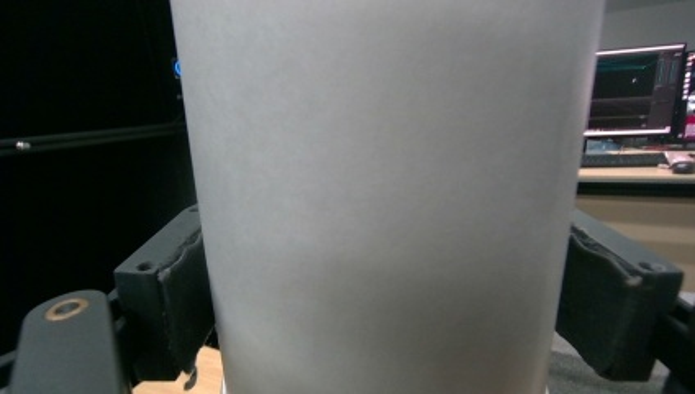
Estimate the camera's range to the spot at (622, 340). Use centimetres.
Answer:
6.6cm
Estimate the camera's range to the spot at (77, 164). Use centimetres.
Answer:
101.7cm
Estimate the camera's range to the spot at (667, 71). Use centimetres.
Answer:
141.3cm
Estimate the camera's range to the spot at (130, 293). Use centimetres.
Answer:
6.4cm
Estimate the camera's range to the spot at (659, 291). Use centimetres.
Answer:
6.3cm
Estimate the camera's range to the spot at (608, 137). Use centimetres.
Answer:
153.0cm
